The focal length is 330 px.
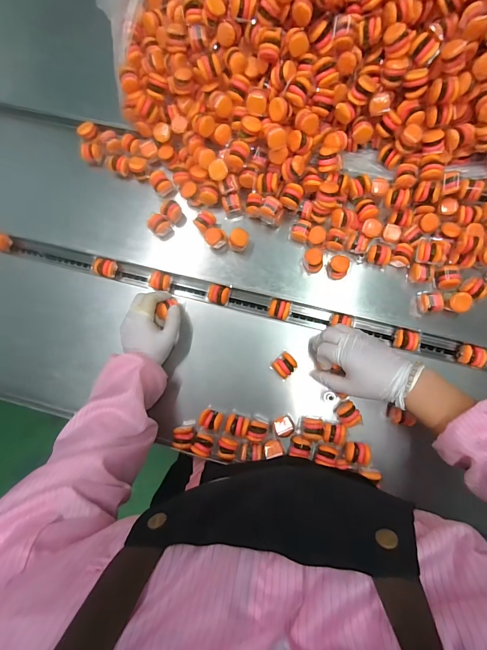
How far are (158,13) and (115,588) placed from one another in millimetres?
727

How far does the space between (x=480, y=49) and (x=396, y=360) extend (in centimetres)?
42.8

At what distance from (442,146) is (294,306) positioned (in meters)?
0.316

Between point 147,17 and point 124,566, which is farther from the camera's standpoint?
point 147,17

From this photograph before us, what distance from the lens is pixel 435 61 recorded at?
456 mm

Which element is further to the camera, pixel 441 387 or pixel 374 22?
pixel 374 22

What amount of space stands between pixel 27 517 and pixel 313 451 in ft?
1.181

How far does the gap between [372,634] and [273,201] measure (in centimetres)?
48.2

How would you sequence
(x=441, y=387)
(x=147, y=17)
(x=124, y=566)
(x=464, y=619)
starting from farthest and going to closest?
(x=147, y=17), (x=441, y=387), (x=124, y=566), (x=464, y=619)

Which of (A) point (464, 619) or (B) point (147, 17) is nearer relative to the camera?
(A) point (464, 619)

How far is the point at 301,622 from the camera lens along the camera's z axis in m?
0.215

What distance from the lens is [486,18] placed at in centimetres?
41.2

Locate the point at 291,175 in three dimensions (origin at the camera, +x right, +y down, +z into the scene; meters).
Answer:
(0.071, -0.224, 0.497)

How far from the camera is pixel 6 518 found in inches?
12.81

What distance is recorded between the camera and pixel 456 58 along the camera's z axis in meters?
0.433

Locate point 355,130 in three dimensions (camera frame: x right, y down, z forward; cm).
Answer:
(16.8, -29.1, 49.9)

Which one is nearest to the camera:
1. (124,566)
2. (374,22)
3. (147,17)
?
(124,566)

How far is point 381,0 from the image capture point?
44.3 centimetres

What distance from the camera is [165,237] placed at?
562 millimetres

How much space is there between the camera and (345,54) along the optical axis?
1.522 ft

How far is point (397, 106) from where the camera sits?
493mm

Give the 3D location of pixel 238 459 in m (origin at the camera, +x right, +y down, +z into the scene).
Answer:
(-0.008, 0.200, 0.494)

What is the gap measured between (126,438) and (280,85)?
0.538 m
